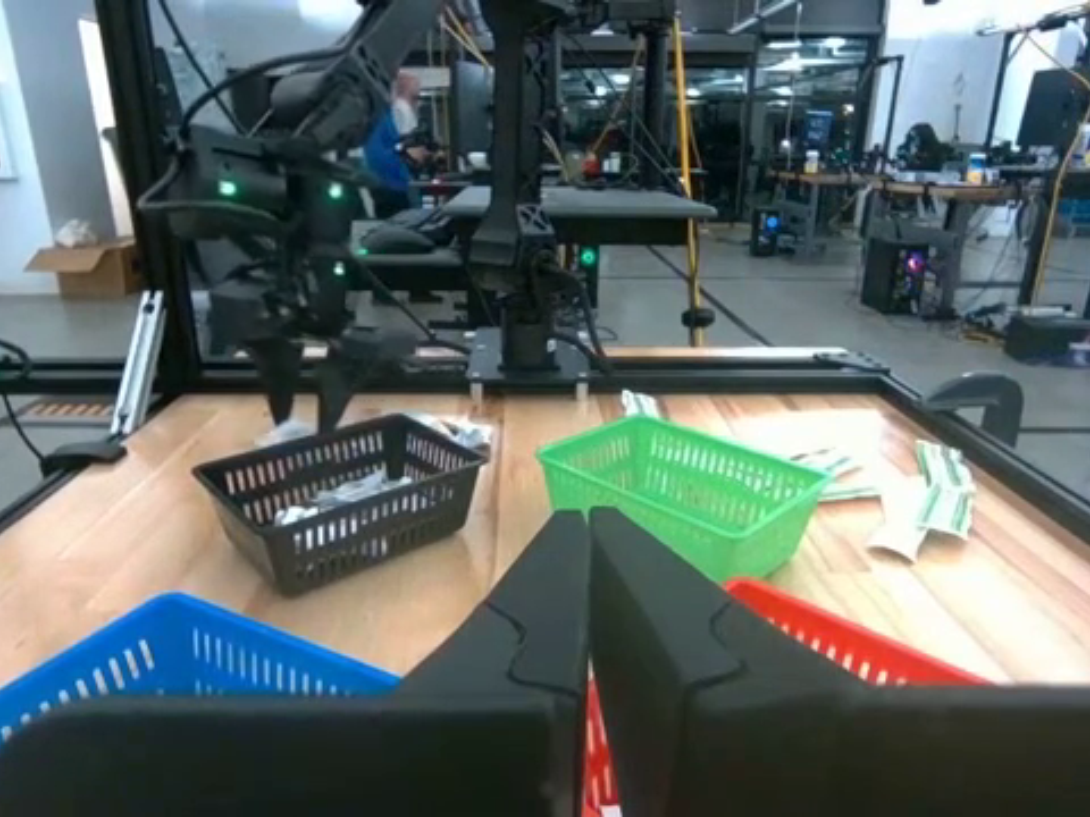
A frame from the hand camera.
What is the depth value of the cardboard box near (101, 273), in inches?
158.5 in.
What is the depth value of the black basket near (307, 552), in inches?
16.5 in.
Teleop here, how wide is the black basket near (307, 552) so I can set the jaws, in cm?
15.4 cm.
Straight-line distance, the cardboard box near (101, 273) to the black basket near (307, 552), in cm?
431.0 cm.
